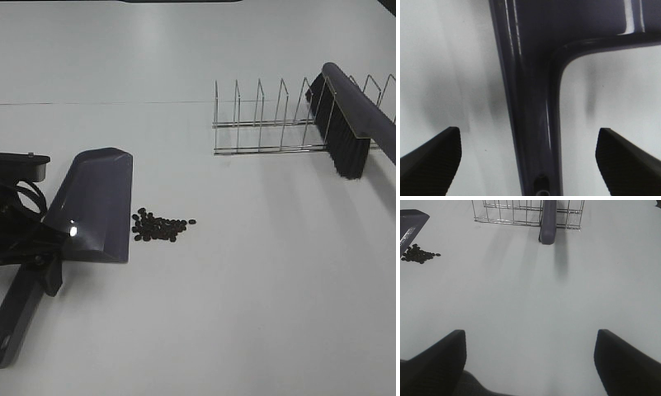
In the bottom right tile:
To line up with the brush handle located at (547,221), the gripper must shift right.
In this image, the depth of the brush handle located at (547,221) is roughly 37 centimeters.
Going by the hand-eye camera, the hand must shift toward the brush handle located at (547,221) up.
